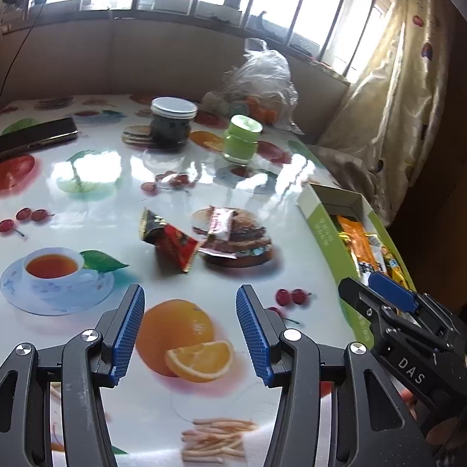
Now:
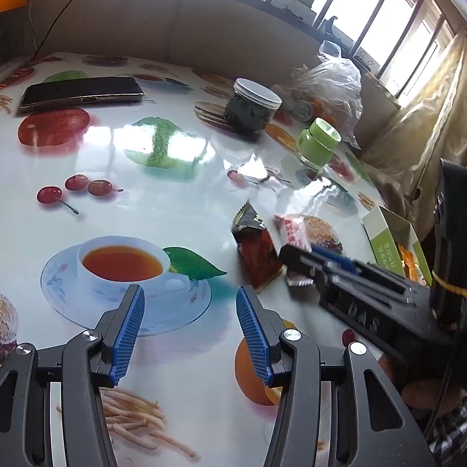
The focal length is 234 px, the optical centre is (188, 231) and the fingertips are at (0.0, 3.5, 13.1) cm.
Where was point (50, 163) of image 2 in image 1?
[6, 202]
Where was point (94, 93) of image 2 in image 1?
[39, 139]
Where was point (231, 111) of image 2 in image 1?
[155, 128]
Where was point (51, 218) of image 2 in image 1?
[6, 241]
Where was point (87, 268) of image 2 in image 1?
[29, 272]
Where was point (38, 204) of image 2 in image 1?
out of view
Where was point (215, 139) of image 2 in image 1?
[135, 158]
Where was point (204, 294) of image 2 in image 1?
[109, 282]
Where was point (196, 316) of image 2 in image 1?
[101, 299]
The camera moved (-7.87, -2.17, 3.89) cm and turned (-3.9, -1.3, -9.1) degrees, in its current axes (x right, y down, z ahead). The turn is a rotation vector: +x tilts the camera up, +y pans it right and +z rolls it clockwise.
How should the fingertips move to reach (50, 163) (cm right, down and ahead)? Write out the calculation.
Same point in image 1: (6, 202)
Lens distortion: too large to triangulate
Estimated depth ~ 17.3 cm
Right of the camera ~ -12.1 cm
Down from the camera ~ -6.0 cm
Offset = (right, down, depth) - fingertips = (-12.1, -6.0, 17.3) - (0.0, 3.5, 13.1) = (-12.1, -9.5, 4.2) cm
If I closed now, would that point be between the fingertips? no
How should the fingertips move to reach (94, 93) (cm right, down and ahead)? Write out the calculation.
Same point in image 1: (39, 139)
Lens distortion: too large to triangulate
Estimated depth ~ 23.7 cm
Right of the camera ~ -11.7 cm
Down from the camera ~ -17.3 cm
Offset = (right, down, depth) - fingertips = (-11.7, -17.3, 23.7) - (0.0, 3.5, 13.1) = (-11.7, -20.8, 10.6) cm
If I closed now, would that point be between the fingertips? no
